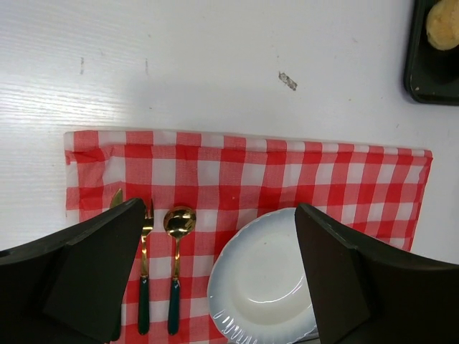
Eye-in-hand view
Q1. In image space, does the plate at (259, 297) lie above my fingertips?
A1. no

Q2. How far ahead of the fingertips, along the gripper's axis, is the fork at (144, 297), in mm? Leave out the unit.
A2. 21

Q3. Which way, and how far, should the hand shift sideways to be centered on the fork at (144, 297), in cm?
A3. left 10.1

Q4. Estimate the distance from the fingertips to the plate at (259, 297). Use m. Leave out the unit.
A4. 0.307

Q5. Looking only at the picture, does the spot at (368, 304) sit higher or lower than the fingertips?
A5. lower

